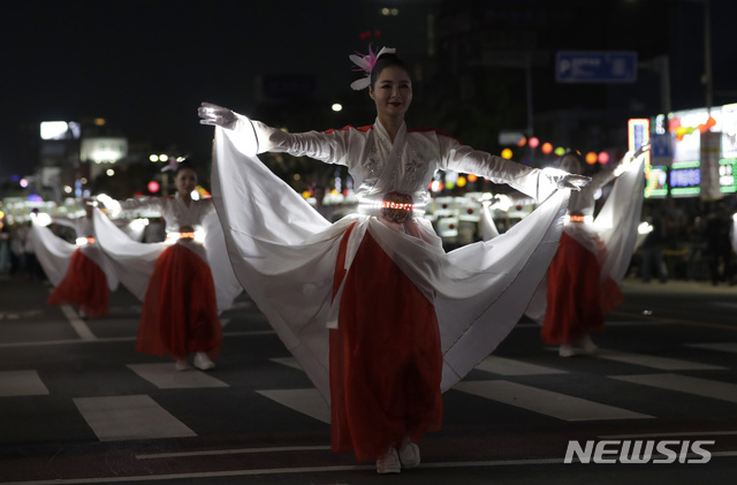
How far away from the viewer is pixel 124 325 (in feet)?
60.6

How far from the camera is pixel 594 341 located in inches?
555

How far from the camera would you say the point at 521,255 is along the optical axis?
25.3ft

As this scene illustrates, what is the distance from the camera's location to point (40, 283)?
36438 millimetres

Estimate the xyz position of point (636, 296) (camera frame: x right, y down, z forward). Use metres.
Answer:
(5.10, 1.03, 23.19)

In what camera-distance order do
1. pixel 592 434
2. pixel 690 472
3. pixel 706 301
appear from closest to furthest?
pixel 690 472
pixel 592 434
pixel 706 301

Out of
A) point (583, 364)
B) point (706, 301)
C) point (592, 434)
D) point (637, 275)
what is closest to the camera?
point (592, 434)

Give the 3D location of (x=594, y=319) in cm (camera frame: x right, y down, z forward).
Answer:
(234, 80, 1257)

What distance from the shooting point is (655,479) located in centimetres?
610

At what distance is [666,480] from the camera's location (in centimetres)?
606

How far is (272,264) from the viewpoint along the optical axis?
23.5 ft

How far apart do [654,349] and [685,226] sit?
692 inches

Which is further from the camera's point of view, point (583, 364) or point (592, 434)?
point (583, 364)

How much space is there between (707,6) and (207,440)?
26.3 metres

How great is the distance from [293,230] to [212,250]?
6.18 metres

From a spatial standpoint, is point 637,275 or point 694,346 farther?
point 637,275

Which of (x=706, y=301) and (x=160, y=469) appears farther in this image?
(x=706, y=301)

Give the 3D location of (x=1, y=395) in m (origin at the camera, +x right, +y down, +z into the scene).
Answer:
(-3.09, 1.29, 10.27)

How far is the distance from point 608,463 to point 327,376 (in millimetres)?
1681

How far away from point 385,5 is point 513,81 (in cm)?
3768

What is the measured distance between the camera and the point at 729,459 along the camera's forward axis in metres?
6.57

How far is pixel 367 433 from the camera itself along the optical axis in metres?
6.48

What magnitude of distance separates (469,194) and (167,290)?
96.1 feet
